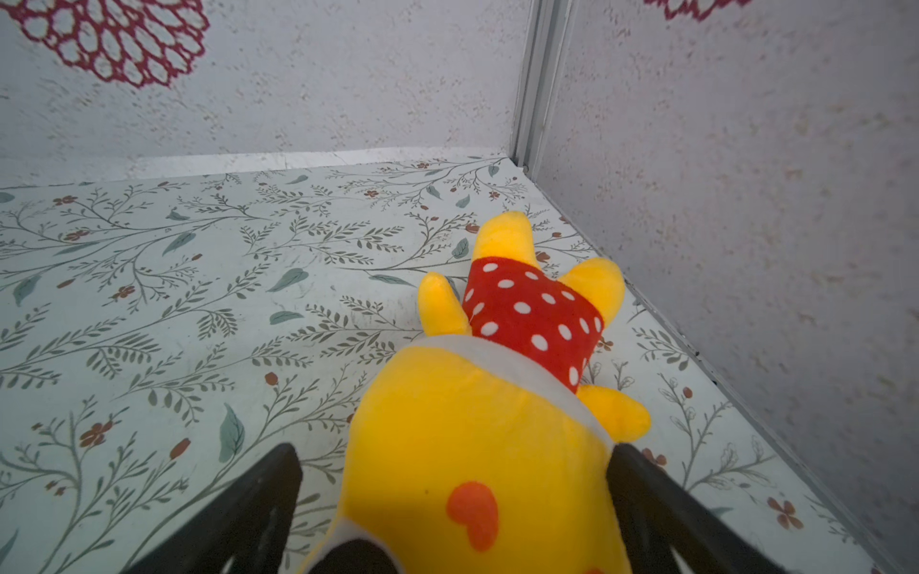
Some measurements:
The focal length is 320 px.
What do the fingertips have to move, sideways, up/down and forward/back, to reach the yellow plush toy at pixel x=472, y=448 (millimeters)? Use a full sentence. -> The hand-frame displacement from the fingertips to the yellow plush toy at pixel x=472, y=448 is 5 mm to the right, 1 mm up and 4 mm forward.
